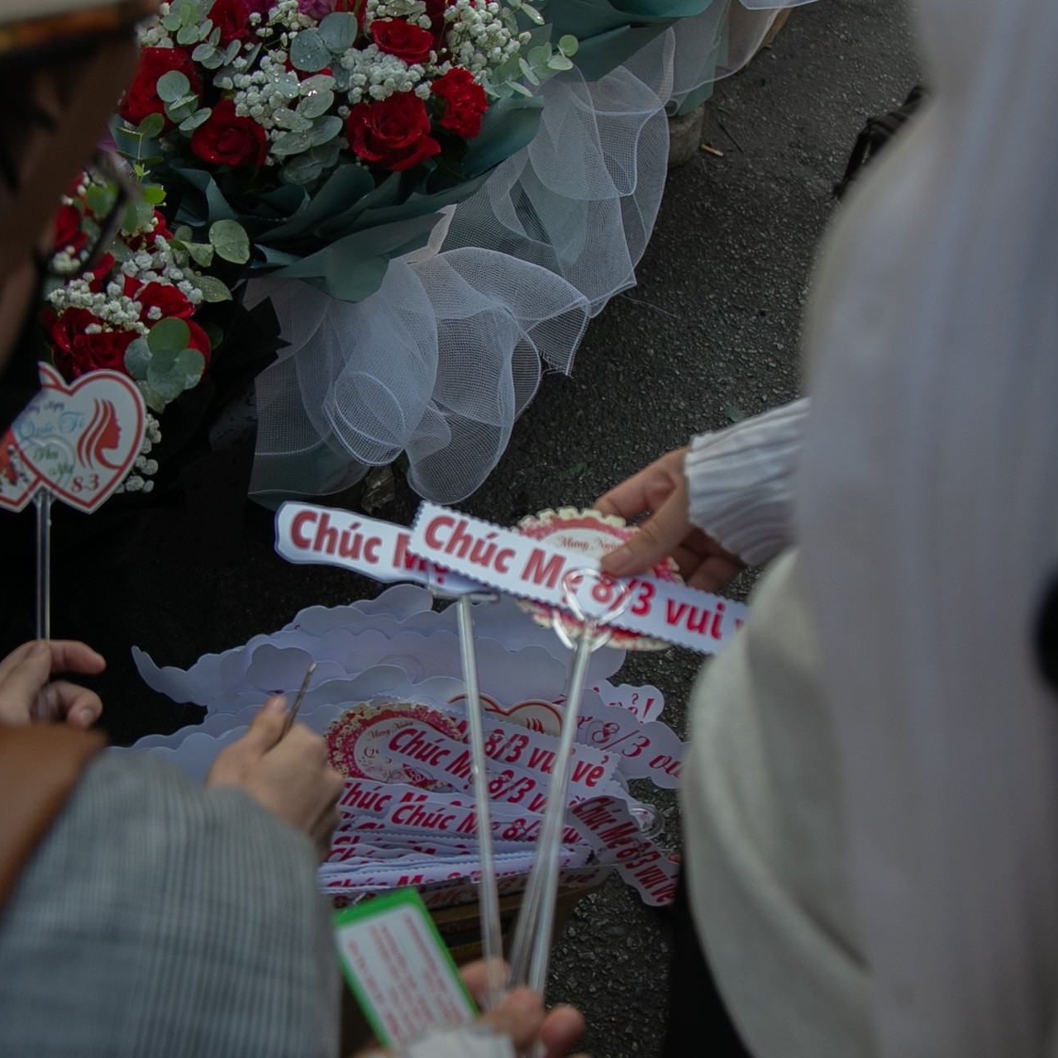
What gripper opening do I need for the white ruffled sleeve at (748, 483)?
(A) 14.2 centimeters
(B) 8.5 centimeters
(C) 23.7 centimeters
B

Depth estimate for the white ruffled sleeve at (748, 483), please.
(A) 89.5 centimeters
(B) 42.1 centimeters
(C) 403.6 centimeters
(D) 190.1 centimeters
A

